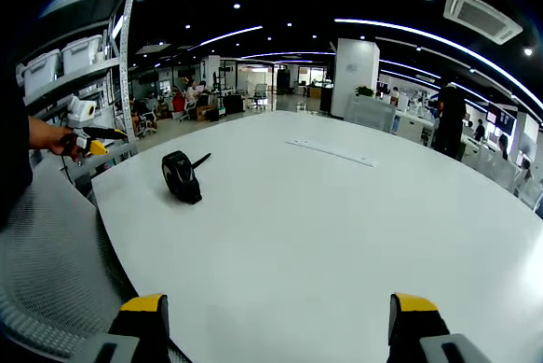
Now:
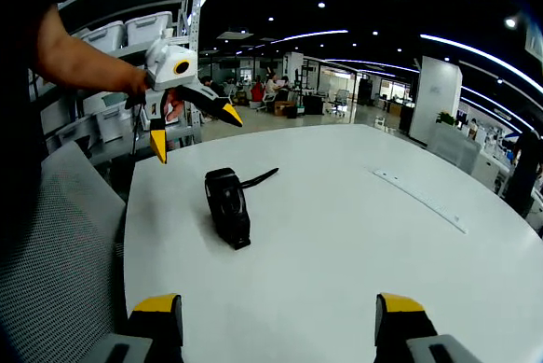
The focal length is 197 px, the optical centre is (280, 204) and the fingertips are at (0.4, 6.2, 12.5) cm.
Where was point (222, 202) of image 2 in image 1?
[178, 171]
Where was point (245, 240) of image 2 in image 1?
[198, 195]
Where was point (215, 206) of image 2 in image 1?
[173, 177]
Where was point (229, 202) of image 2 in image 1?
[183, 169]
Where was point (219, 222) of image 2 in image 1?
[177, 189]
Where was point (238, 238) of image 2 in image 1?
[193, 196]
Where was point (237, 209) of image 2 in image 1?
[189, 175]
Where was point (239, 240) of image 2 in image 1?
[195, 196]
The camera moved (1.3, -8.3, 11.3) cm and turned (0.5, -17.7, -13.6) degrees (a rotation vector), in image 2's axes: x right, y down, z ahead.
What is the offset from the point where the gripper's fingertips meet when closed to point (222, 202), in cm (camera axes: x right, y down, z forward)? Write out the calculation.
Same point in image 1: (178, 171)
Lens distortion: too large to triangulate
Depth ≈ 24.4 cm
Right of the camera ≈ -7.4 cm
Down from the camera ≈ -0.2 cm
From the fingertips = (right, down, depth) − fingertips = (-7.4, -0.2, 24.4) − (0.4, 6.2, 12.5) = (-7.8, -6.4, 11.9) cm
Between the fingers? no
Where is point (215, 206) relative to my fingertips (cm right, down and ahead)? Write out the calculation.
Same point in image 1: (173, 177)
Lens distortion: too large to triangulate
Depth ≈ 25.9 cm
Right of the camera ≈ -8.8 cm
Down from the camera ≈ 0.3 cm
From the fingertips = (right, down, depth) − fingertips = (-8.8, 0.3, 25.9) − (0.4, 6.2, 12.5) = (-9.2, -5.9, 13.4) cm
Between the fingers? no
